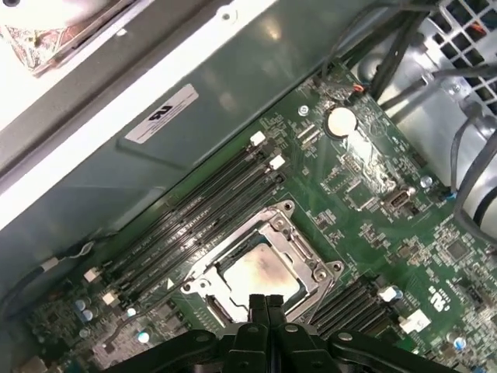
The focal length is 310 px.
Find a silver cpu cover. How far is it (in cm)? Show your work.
Pixel: (265, 258)
Edges: (214, 316), (307, 241)
Size in pixels = sqrt((307 - 214)**2 + (316 - 241)**2) = 119 px
Real size ~ 8.4 cm
Depth = focal length * real size / size in pixels = 310 * 8.4 / 119 = 21.9 cm
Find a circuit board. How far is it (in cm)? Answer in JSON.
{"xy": [368, 210], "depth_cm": 21.9}
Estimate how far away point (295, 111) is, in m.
0.22
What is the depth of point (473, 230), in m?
0.21
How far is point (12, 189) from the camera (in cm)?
7.6
